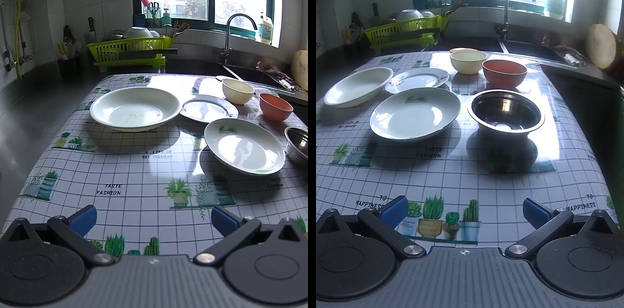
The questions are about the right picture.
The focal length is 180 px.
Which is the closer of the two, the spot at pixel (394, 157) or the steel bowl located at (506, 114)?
the spot at pixel (394, 157)
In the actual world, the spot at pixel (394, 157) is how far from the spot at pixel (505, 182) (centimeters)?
around 17.8 cm
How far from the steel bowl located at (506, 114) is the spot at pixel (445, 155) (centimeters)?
around 14.3 cm
